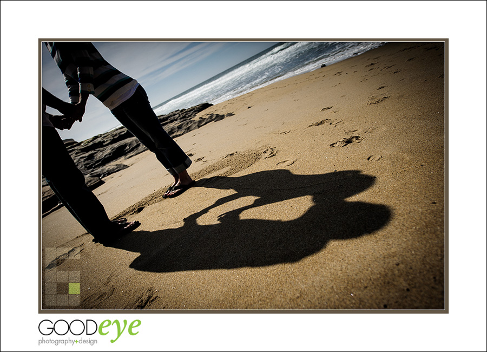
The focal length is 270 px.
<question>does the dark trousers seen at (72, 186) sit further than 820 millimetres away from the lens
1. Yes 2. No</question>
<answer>1.</answer>
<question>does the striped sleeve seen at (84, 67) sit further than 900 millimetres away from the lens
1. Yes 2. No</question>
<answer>1.</answer>
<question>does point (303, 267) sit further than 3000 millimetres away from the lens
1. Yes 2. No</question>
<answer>2.</answer>
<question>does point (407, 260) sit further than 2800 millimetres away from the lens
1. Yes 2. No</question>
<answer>2.</answer>
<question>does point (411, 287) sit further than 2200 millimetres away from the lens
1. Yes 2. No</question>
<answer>2.</answer>
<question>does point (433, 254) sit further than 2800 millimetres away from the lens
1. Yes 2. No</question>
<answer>2.</answer>
